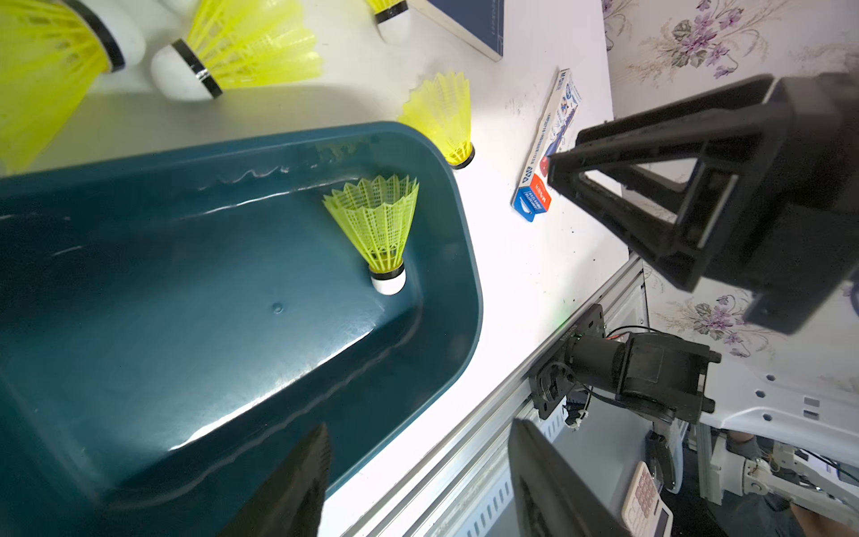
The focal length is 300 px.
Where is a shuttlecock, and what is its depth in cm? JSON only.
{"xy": [248, 45], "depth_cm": 15.2}
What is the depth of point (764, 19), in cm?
41.6
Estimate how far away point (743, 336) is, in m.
0.54
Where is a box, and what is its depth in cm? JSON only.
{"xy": [532, 200], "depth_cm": 35.4}
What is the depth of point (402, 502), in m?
0.26
